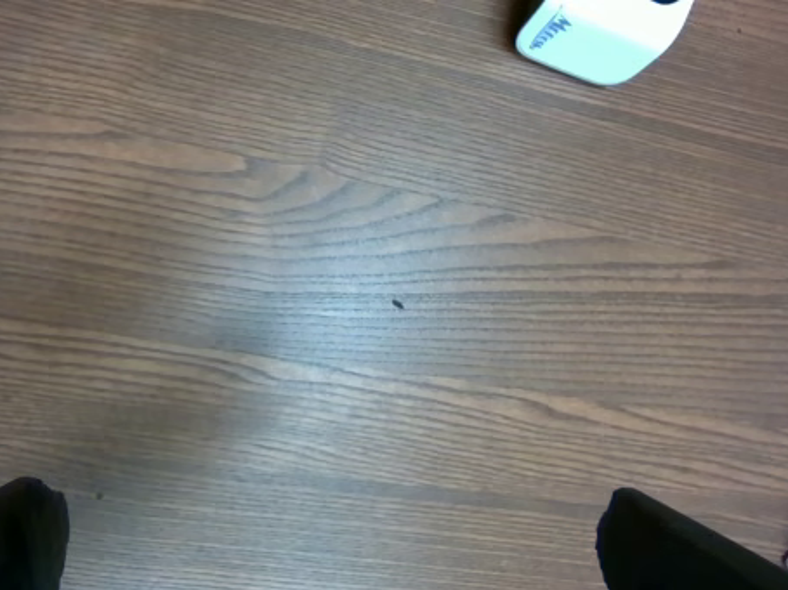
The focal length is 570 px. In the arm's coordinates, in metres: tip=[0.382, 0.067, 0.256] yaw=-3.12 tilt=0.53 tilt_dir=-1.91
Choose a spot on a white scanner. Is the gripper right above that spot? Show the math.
White scanner: at (597, 40)
Where the gripper would land: (243, 382)
Offset right in the picture ≈ 0.219 m
Offset up in the picture ≈ 0.218 m
Picture right, in the arm's axes = (cos(yaw), sin(yaw)) = (cos(-3.12), sin(-3.12)) = (-1.000, -0.022)
Picture up, in the arm's axes = (-sin(yaw), cos(yaw)) = (0.022, -1.000)
Move = offset right × picture right + offset up × picture up = 0.219 × (-1.000, -0.022) + 0.218 × (0.022, -1.000) = (-0.214, -0.223) m
New position = tip + move = (0.382, 0.067) + (-0.214, -0.223) = (0.168, -0.156) m
Length of the move = √((-0.214)² + (-0.223)²) = 0.309 m
Lined up (within 0.02 m)? 0.309 ≥ 0.02, so no
